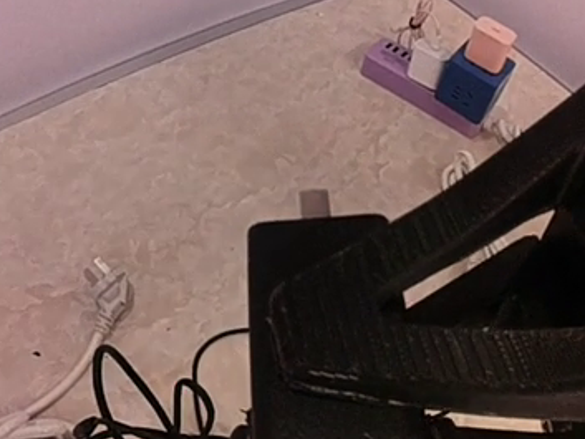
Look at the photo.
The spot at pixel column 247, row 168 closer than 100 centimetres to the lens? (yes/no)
yes

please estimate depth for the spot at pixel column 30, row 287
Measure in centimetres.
47.9 centimetres

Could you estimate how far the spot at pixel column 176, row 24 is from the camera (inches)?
26.8 inches

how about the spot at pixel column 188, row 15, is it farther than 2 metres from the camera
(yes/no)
no

